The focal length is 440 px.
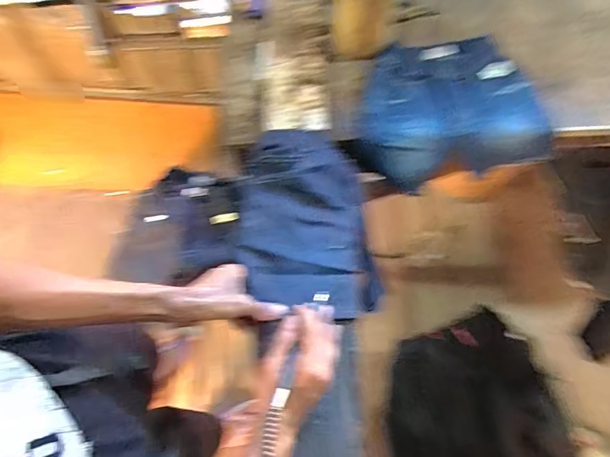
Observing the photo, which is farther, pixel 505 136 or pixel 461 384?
pixel 461 384

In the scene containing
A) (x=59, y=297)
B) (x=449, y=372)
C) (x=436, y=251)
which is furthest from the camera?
(x=436, y=251)

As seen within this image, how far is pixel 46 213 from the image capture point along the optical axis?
1.66m

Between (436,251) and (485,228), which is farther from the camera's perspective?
(485,228)

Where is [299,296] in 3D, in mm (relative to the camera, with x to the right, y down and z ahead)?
(-8, 98, 628)

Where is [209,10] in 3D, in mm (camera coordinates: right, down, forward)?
(-312, -711, 1419)

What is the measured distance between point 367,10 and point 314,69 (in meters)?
0.13

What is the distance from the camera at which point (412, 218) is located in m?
1.85

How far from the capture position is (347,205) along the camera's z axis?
70.0cm

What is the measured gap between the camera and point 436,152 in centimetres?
78.5

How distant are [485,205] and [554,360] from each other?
0.62 m

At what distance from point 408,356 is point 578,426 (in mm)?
648

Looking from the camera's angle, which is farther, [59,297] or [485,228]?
[485,228]

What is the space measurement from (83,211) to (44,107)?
572 millimetres

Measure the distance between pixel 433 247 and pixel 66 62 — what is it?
61.63 inches

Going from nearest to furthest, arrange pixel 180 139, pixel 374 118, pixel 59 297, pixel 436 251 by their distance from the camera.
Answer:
pixel 59 297
pixel 374 118
pixel 436 251
pixel 180 139

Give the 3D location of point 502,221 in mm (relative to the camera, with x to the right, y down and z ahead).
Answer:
(795, -30, 1760)

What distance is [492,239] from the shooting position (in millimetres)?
1788

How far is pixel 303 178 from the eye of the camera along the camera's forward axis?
673mm

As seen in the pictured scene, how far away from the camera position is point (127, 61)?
1.60 m

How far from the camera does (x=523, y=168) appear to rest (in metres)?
1.67

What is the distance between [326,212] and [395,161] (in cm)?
20.7

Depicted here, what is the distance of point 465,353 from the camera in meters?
1.32
